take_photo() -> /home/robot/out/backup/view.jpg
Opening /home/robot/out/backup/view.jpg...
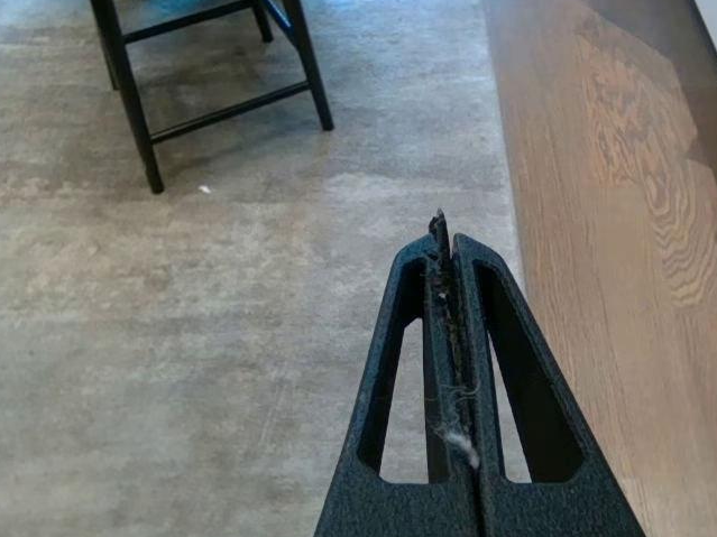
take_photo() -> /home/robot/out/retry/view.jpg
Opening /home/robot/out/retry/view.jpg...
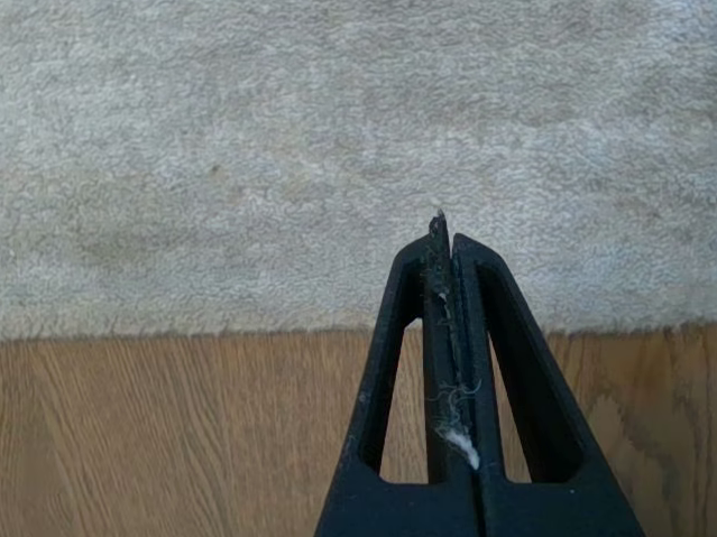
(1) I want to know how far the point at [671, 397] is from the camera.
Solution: About 0.50 metres from the camera.
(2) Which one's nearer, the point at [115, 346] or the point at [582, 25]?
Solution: The point at [582, 25] is nearer.
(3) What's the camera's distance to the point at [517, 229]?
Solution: About 0.45 metres.
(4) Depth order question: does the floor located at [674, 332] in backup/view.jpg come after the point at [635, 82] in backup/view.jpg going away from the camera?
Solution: No.
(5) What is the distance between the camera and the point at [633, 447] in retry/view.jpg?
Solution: About 0.52 metres.
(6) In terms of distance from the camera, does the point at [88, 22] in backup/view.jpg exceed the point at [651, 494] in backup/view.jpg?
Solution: Yes.
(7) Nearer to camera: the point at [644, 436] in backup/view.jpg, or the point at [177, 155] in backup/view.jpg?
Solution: The point at [644, 436] in backup/view.jpg is the nearer one.
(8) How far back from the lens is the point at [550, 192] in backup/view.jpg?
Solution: It's about 1.51 metres away.
